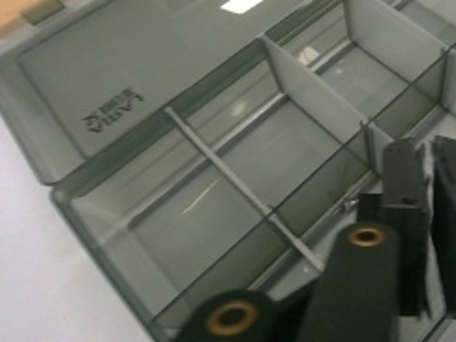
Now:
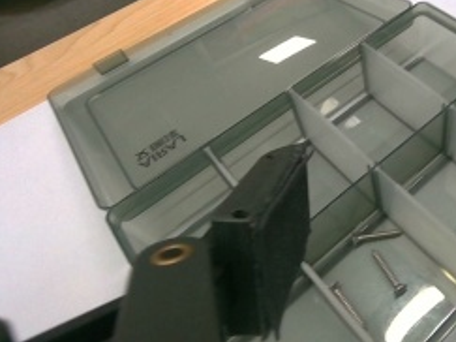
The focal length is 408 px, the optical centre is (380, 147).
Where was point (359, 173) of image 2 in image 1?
[350, 132]
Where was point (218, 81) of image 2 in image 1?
[176, 30]
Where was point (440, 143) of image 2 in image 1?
[436, 94]
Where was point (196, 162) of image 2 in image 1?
[157, 125]
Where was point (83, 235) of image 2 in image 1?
[29, 215]
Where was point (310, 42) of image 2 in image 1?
out of view
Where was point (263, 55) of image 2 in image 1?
out of view
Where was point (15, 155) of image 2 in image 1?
out of view
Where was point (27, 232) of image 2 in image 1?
out of view
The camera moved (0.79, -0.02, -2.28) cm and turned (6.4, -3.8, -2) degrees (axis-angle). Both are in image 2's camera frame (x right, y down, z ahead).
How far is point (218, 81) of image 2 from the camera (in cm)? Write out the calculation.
In image 1: (176, 30)
Lens distortion: small
Without the rotation = (176, 30) rotated by (-6.4, 3.8, 2) degrees = (217, 75)
Shift in y = 75 - 81 = -6 px, too small to triangulate
Estimated depth ≈ 25.7 cm
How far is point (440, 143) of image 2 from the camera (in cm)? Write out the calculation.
In image 1: (436, 94)
Lens distortion: small
Without the rotation = (436, 94) rotated by (-6.4, 3.8, 2) degrees = (464, 142)
Shift in x = 464 - 440 = 24 px
Pixels from centre = 464 - 380 = 84 px
Depth = (focal length * move right - pixels from centre * move ahead) / shift = (408 * 0.79 - 84 * (-2.28)) / 24 = (322.32 - (-191.52)) / 24 = 513.84 / 24 = 21.4 cm
